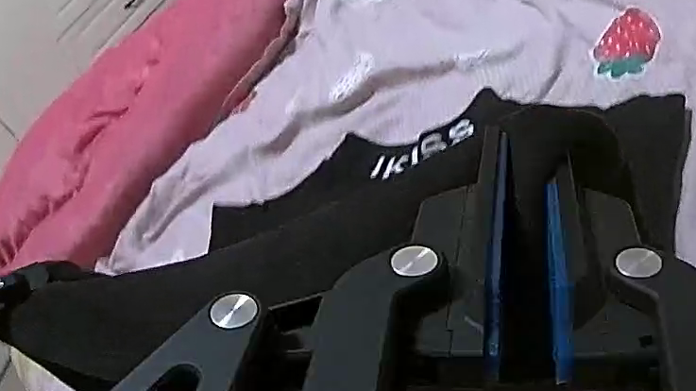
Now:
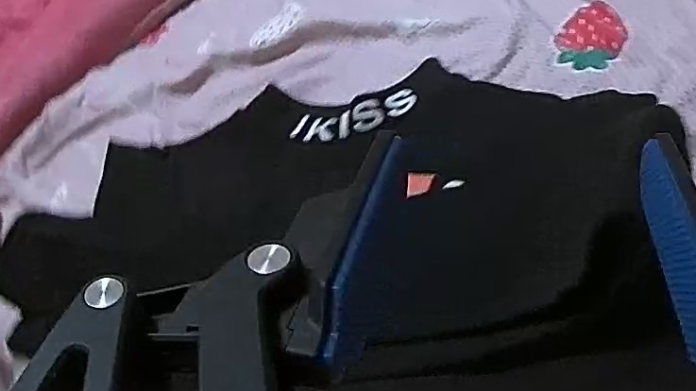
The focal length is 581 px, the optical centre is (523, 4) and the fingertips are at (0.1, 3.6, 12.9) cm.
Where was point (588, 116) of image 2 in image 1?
[622, 122]
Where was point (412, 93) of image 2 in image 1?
[470, 123]
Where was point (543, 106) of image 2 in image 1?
[584, 118]
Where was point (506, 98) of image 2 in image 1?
[552, 116]
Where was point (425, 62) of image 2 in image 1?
[480, 92]
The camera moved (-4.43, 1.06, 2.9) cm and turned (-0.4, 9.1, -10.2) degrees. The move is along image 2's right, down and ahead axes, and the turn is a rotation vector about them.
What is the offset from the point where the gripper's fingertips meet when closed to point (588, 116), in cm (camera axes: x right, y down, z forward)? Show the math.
Same point in image 1: (622, 122)
Lens distortion: small
Without the rotation = (622, 122) rotated by (0.4, -9.1, 10.2) degrees = (507, 124)
Disparity in x = 507 − 588 = -81 px
Pixels from centre = 507 − 523 = -16 px
Depth = (focal length × move right − pixels from centre × move ahead) ÷ disparity = (581 × (-4.43) − (-16) × 2.9) ÷ (-81) = (-2573.83 − (-46.4)) ÷ (-81) = -2527.43 ÷ (-81) = 31.2 cm
Right of the camera = (x − centre x) × depth ÷ focal length = (588 − 523) × 31.2 ÷ 581 = 3.5 cm
Down from the camera = (y − centre y) × depth ÷ focal length = (116 − 4) × 31.2 ÷ 581 = 6.0 cm
Offset = (right, down, depth) − fingertips = (3.5, 6.0, 31.2) − (0.1, 3.6, 12.9) = (3.4, 2.4, 18.3) cm
Between the fingers? no
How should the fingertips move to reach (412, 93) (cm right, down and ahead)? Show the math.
Same point in image 1: (470, 123)
Lens distortion: small
Without the rotation = (470, 123) rotated by (0.4, -9.1, 10.2) degrees = (355, 102)
Disparity in x = 355 − 412 = -57 px
Pixels from centre = 355 − 523 = -168 px
Depth = (focal length × move right − pixels from centre × move ahead) ÷ disparity = (581 × (-4.43) − (-168) × 2.9) ÷ (-57) = (-2573.83 − (-487.2)) ÷ (-57) = -2086.63 ÷ (-57) = 36.6 cm
Right of the camera ≈ -7.2 cm
Down from the camera ≈ 5.7 cm
Offset = (right, down, depth) − fingertips = (-7.2, 5.7, 36.6) − (0.1, 3.6, 12.9) = (-7.3, 2.1, 23.7) cm
Between the fingers? no
